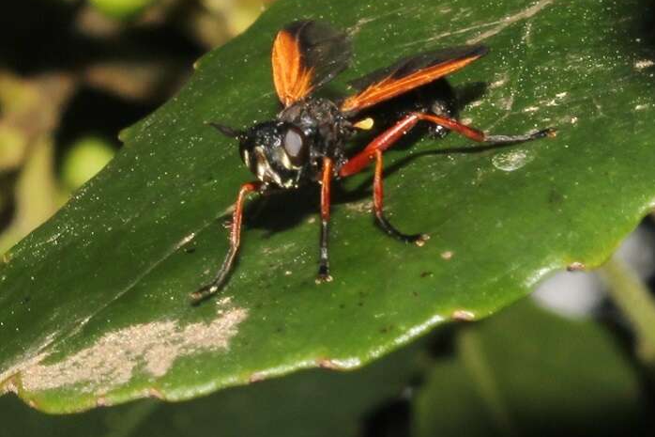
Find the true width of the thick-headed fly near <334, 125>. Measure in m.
0.014 metres
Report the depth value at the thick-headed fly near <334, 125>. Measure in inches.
4.3 inches
